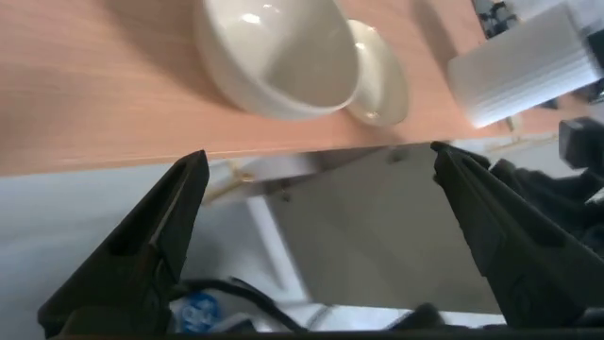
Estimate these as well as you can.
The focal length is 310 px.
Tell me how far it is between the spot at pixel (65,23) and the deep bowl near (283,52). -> around 18.5 cm
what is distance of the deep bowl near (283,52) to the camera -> around 32.1 cm
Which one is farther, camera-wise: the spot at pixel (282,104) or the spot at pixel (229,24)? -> the spot at pixel (229,24)
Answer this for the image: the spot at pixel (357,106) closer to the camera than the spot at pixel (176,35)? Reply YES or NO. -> NO
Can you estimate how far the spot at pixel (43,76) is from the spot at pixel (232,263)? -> around 95.8 cm
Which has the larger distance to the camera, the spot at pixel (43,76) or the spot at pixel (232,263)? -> the spot at pixel (232,263)
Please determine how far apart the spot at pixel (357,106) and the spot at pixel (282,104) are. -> around 19.0 cm
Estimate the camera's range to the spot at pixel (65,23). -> around 20.5 cm
